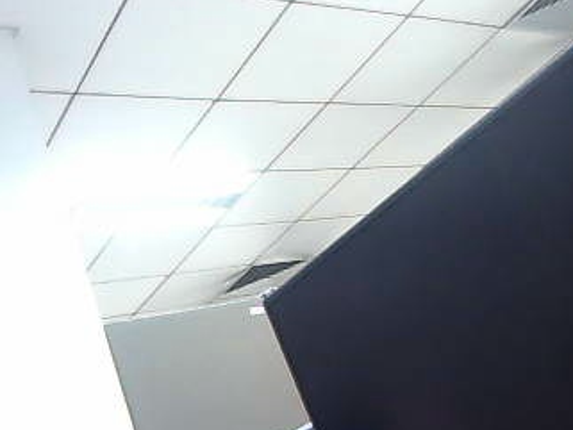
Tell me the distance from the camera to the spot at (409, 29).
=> Close to 3.32 meters.
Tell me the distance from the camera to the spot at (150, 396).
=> Close to 1.99 meters.
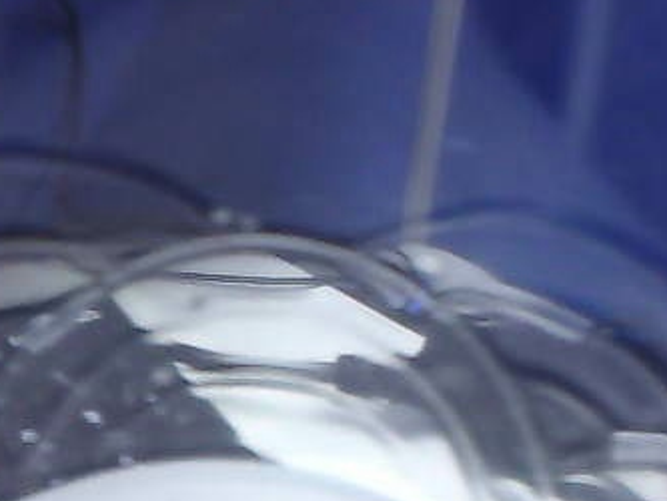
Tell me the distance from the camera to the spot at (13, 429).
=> Close to 0.24 meters.
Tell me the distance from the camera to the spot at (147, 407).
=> Close to 0.25 meters.
